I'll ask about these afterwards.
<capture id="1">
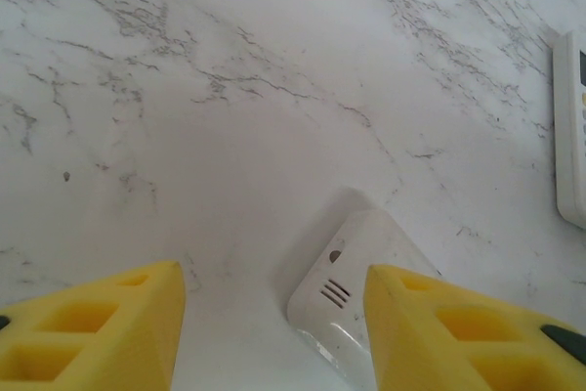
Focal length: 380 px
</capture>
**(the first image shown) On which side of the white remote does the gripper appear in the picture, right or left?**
left

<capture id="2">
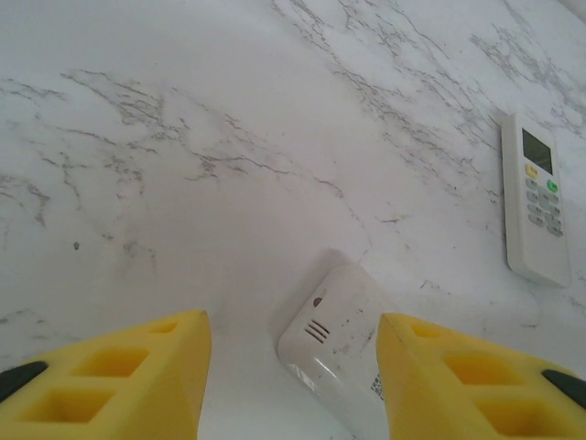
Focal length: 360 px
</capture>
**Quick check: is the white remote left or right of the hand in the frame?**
right

